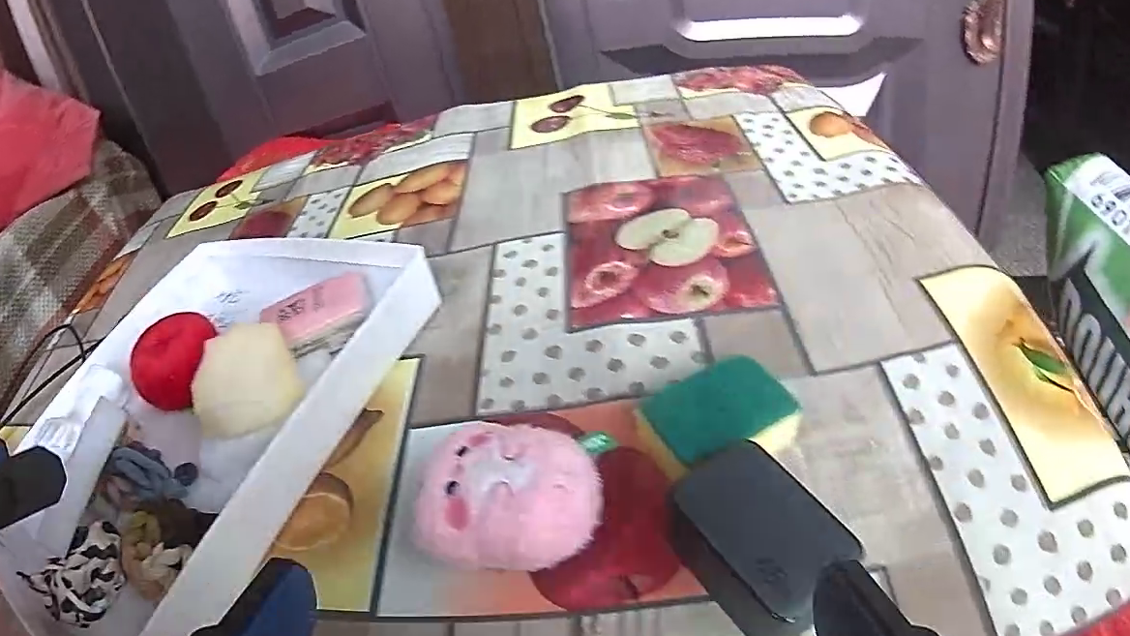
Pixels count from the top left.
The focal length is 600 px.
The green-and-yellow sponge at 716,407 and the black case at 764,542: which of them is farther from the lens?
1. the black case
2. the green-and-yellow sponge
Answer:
2
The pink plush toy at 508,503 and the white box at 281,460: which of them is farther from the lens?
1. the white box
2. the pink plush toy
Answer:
1
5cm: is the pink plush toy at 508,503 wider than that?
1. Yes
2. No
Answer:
1
